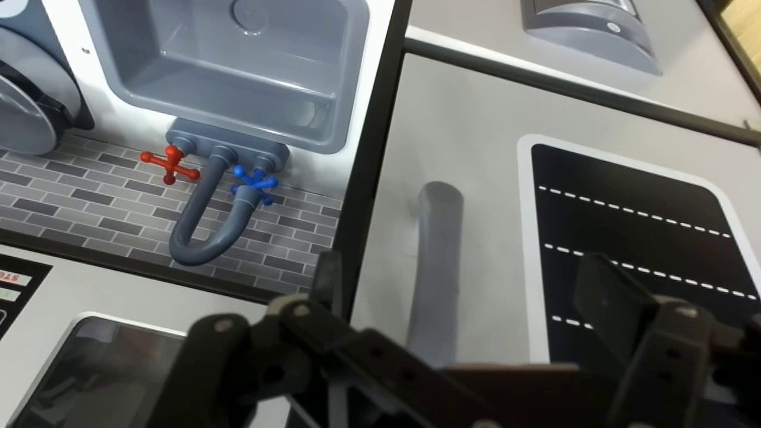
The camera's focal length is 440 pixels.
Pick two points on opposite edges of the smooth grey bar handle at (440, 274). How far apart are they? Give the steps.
Physical size ≈ 1.5 cm
Edges: (416, 273), (458, 276)
Size in the image = sqrt((458 - 416)^2 + (276 - 273)^2) = 42 px
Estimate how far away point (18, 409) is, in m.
0.260
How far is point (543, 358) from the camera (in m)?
0.176
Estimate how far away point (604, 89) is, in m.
0.299
